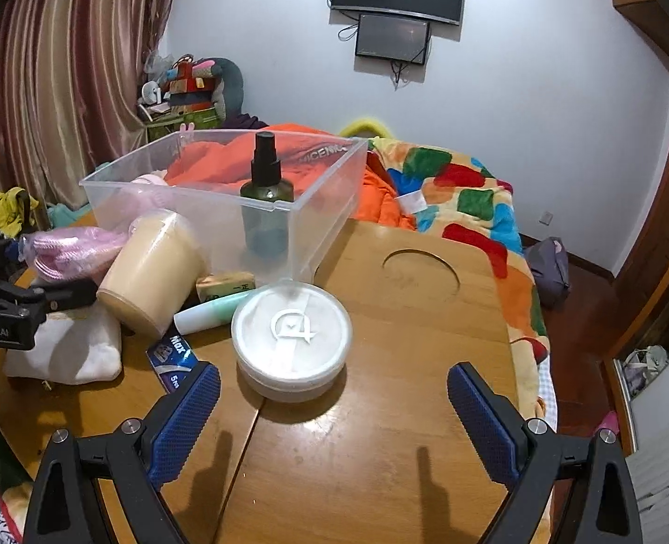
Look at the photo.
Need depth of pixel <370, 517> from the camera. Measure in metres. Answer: 0.100 metres or so.
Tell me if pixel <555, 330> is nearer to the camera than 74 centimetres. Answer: No
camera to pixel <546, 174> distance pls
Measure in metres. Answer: Estimated at 1.421 metres.
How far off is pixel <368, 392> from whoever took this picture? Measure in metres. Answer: Around 0.155 metres.
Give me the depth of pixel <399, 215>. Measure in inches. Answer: 17.5 inches from the camera.
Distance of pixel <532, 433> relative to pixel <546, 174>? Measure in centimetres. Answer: approx 201.5 centimetres
